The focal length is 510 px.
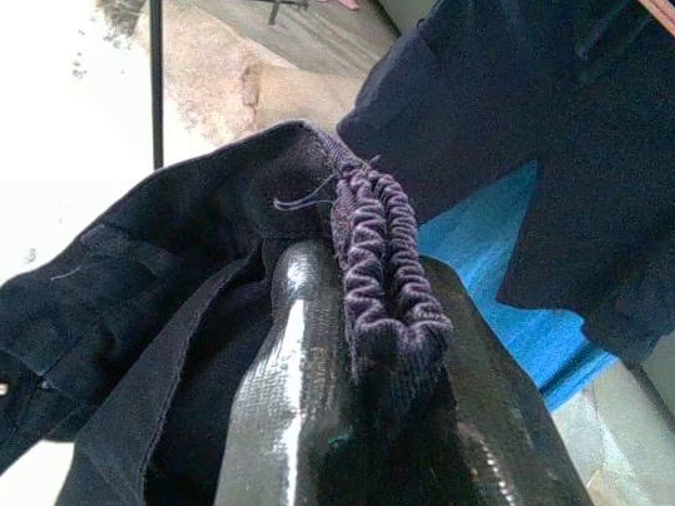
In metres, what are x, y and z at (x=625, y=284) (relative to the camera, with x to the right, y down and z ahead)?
(0.313, 0.034, 0.556)

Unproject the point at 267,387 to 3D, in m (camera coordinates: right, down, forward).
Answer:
(-0.008, 0.015, 0.058)

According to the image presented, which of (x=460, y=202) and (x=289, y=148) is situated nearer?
(x=289, y=148)

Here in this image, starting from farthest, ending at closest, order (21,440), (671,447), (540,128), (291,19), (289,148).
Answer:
1. (291,19)
2. (671,447)
3. (540,128)
4. (21,440)
5. (289,148)

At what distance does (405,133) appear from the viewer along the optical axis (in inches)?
20.78

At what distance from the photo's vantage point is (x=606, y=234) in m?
0.530

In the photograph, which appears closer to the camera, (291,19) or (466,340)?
(466,340)

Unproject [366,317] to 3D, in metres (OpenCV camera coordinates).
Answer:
(0.003, 0.008, 0.060)

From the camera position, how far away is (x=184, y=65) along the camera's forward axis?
1.054 m

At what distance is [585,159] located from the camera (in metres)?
0.488

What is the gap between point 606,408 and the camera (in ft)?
3.200

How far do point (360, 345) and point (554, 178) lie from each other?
51.6 centimetres

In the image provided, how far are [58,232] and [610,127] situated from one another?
74.6 centimetres

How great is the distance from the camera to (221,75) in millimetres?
1081

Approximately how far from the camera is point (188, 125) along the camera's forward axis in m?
0.969

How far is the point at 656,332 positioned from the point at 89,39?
1.078 metres

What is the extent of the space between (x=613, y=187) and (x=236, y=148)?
471mm

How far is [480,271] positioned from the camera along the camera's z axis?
670 millimetres

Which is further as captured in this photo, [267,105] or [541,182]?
[267,105]

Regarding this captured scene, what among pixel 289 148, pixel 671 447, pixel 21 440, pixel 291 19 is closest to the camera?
pixel 289 148

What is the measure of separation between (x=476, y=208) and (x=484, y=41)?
22.1 centimetres

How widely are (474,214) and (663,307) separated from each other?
0.722ft

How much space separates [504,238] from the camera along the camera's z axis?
2.047 ft
